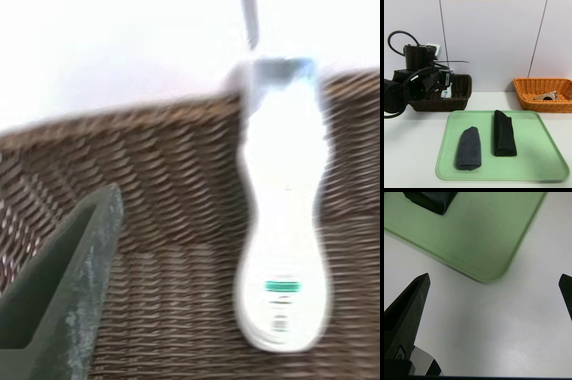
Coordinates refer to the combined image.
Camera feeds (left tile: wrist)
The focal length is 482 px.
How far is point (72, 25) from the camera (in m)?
0.231
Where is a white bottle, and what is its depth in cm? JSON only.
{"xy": [282, 244], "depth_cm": 23.7}
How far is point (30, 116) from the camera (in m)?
0.275
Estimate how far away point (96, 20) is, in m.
0.230
